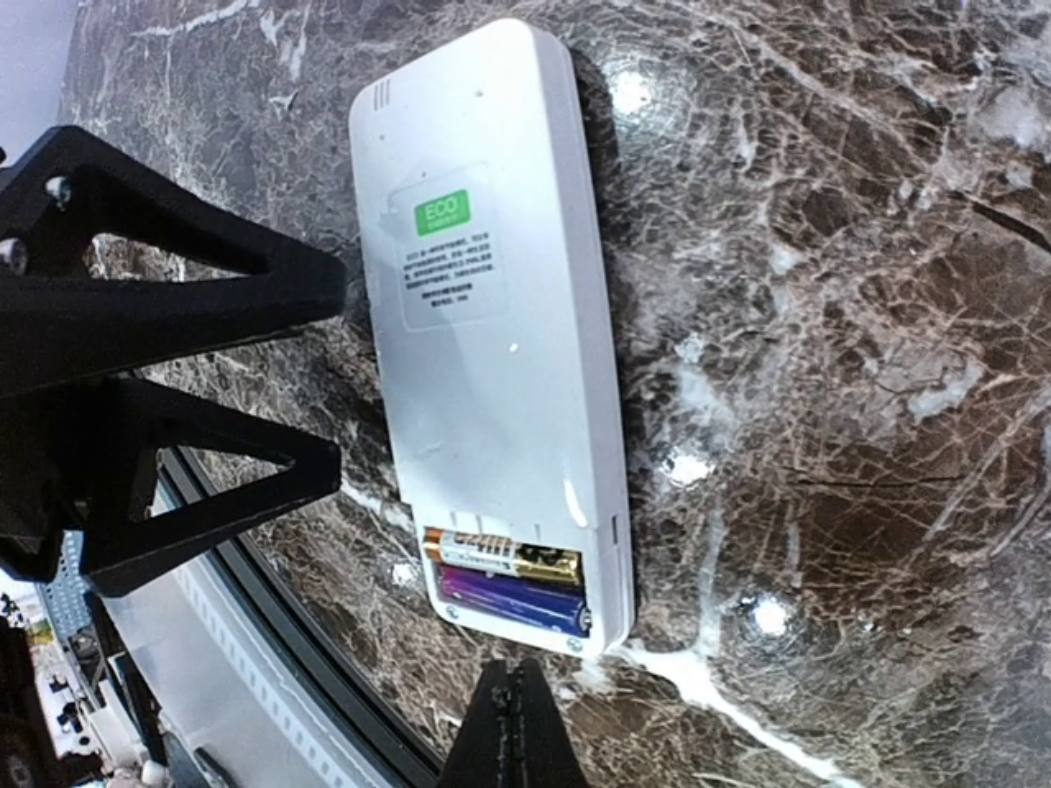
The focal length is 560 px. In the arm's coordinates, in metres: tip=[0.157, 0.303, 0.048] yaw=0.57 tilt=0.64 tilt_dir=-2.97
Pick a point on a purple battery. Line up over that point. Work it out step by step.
Purple battery: at (542, 606)
Spot straight below the gripper: (579, 617)
Offset right in the picture: about -0.009 m
Offset up in the picture: about 0.000 m
Picture right, in the arm's axes = (cos(yaw), sin(yaw)) = (cos(0.57), sin(0.57)) = (0.842, 0.540)
Picture up, in the arm's axes = (-sin(yaw), cos(yaw)) = (-0.540, 0.842)
Move = offset right * picture right + offset up * picture up = -0.009 * (0.842, 0.540) + 0.000 * (-0.540, 0.842) = (-0.008, -0.005) m
Target = tip + move = (0.157, 0.303) + (-0.008, -0.005) = (0.149, 0.298) m
Distance to move = sqrt((-0.008)^2 + (-0.005)^2) = 0.009 m
Lined up to begin with (within 0.02 m)? 0.009 < 0.02, so yes
